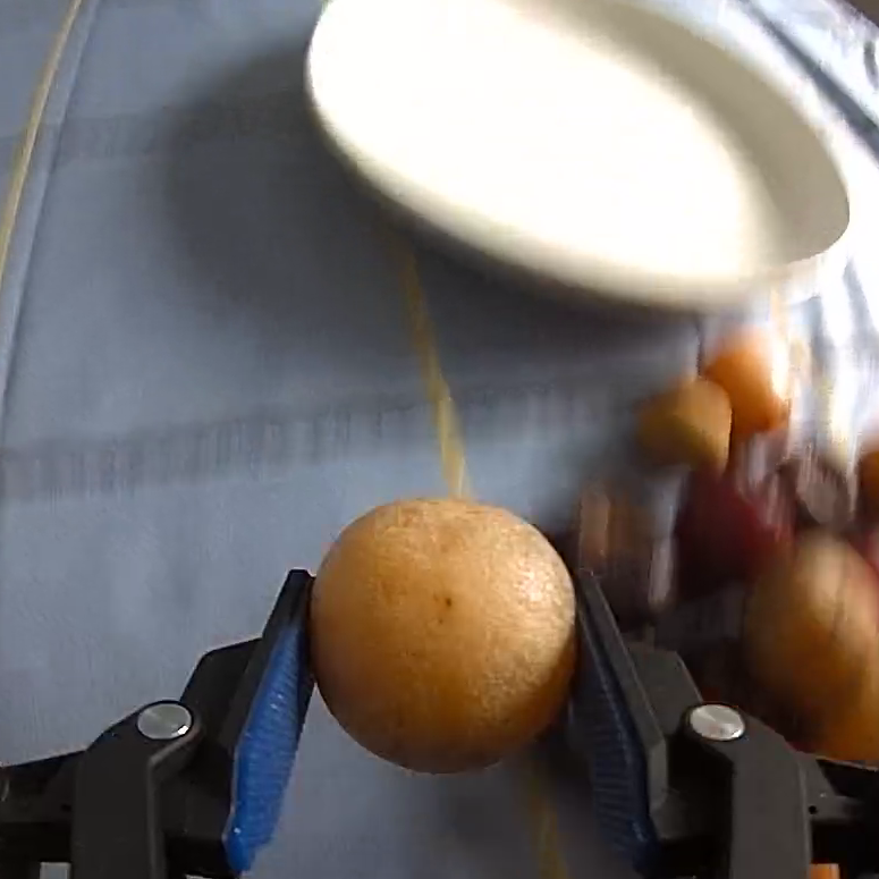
**To be at the tan fruit near (438, 605), must the white plate near (539, 113) go farther from the camera or closer to it?**
Closer

**Is the tan fruit near (438, 605) slimmer than 2 in? (Y/N)**
Y

**quick one: in the image, would the white plate near (539, 113) go down or up to get to the tan fruit near (438, 605)?**
Down

